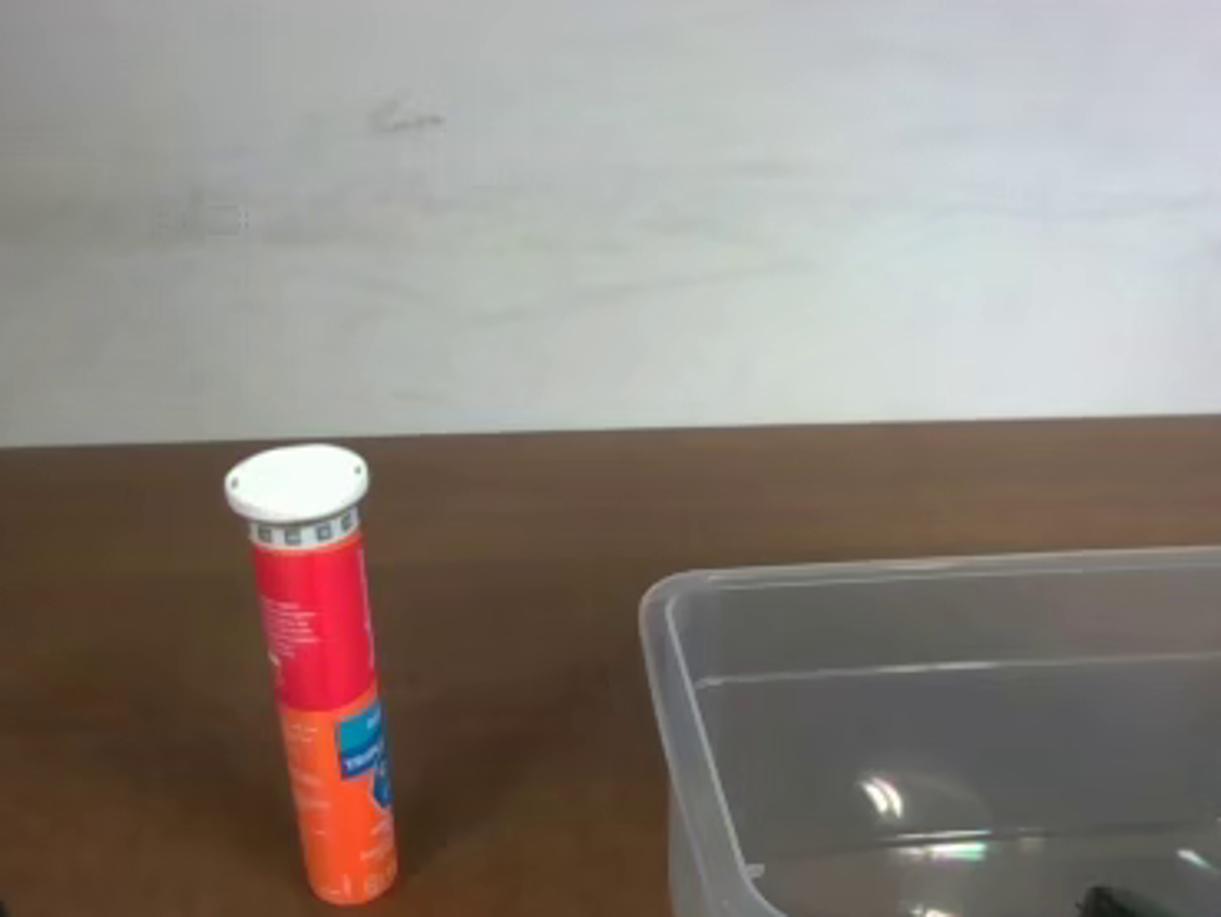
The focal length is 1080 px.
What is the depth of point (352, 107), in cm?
54.5
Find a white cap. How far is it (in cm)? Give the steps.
Location: (292, 484)
Endpoints: (226, 483), (365, 483)
Size in pixels = 365 − 226 = 139 px
Physical size ≈ 3.4 cm
Distance = focal length × physical size ÷ size in pixels = 1080 × 3.4 ÷ 139 = 26.4 cm
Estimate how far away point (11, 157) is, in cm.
54.6
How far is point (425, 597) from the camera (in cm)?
47.6
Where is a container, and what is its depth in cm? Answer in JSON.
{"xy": [991, 733], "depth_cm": 32.3}
